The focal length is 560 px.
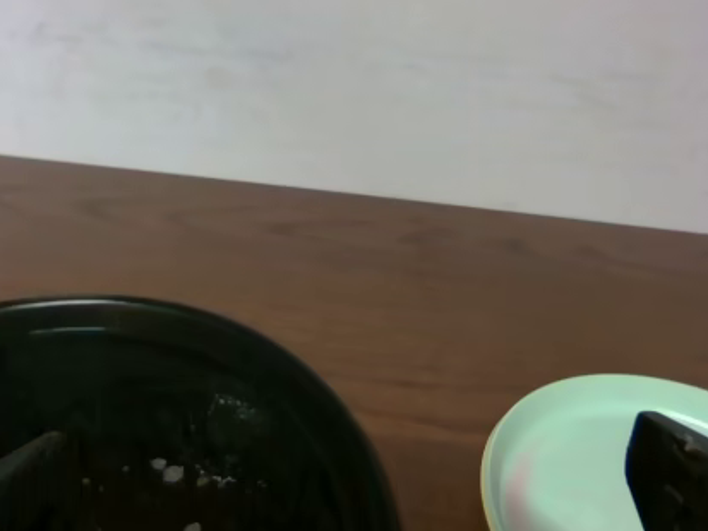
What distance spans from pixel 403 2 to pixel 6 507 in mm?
527

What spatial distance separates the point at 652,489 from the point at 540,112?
51.3 centimetres

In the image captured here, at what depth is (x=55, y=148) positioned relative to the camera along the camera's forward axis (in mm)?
620

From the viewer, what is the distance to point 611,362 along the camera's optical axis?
39.3cm

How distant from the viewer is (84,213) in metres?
0.526

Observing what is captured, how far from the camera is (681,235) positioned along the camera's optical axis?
582 millimetres

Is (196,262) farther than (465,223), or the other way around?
(465,223)

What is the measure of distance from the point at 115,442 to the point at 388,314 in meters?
0.209

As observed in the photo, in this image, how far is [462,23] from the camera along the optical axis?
0.517 meters

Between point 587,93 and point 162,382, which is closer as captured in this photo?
point 162,382

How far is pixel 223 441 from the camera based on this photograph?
0.302 meters

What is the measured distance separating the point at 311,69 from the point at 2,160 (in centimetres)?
37.7

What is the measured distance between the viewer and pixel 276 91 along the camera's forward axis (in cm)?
56.3

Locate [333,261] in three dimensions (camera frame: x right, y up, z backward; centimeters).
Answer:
(-1.8, 0.4, -48.2)

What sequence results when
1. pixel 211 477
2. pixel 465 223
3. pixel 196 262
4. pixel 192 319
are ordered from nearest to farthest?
pixel 211 477, pixel 192 319, pixel 196 262, pixel 465 223

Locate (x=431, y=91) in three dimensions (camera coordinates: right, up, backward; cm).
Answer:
(7.5, 17.1, -54.9)

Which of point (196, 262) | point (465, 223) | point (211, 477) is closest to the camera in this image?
point (211, 477)

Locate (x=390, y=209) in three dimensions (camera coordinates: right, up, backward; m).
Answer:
(0.037, 0.058, -0.582)

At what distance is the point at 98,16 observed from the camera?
0.546 meters

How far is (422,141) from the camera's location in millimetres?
573

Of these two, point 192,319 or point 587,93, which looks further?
point 587,93

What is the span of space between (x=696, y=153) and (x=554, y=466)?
1.340 feet

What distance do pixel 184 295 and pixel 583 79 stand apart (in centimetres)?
41.5
